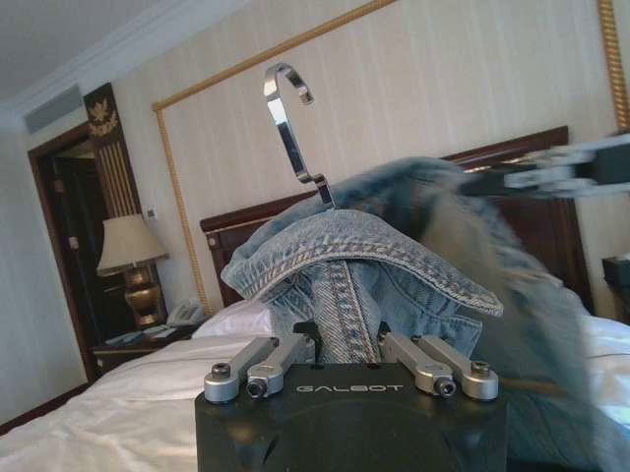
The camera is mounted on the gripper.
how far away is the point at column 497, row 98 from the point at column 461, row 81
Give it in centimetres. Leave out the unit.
17.7
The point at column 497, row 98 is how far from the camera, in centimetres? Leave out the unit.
166.0
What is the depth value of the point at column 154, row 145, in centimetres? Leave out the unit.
256.8
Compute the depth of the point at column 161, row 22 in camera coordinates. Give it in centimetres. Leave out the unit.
236.2
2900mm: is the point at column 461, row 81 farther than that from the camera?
No.
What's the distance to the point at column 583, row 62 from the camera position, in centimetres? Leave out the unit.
151.1
